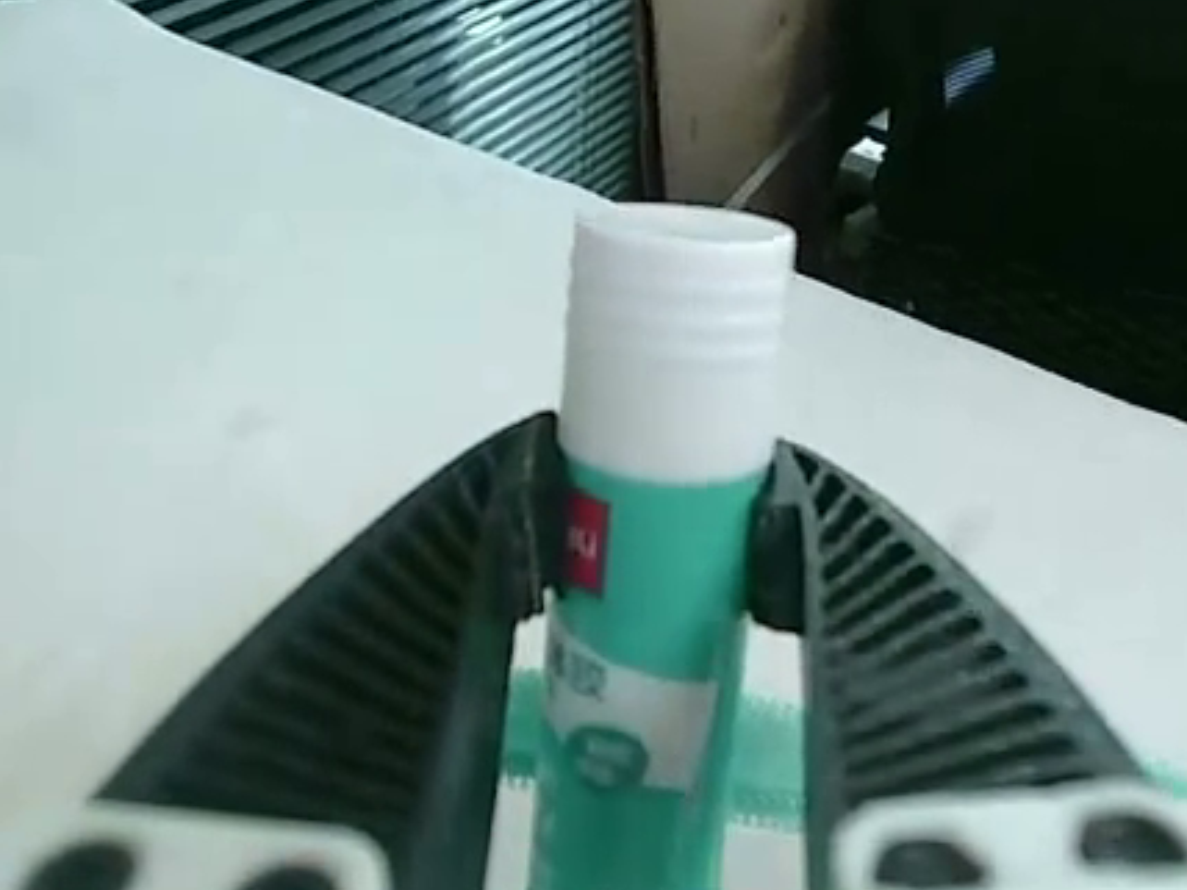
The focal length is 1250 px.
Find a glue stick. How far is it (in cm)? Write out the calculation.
Position in the image: (625, 633)
Edge pixels: (567, 564), (741, 580)
Apparent size = sqrt((741 - 567)^2 + (580 - 564)^2) = 175 px
Physical size ≈ 1.9 cm
Depth = focal length * physical size / apparent size = 1250 * 1.9 / 175 = 13.6 cm
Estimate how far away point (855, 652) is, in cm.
10.0
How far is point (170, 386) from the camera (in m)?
0.464
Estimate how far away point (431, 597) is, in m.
0.104
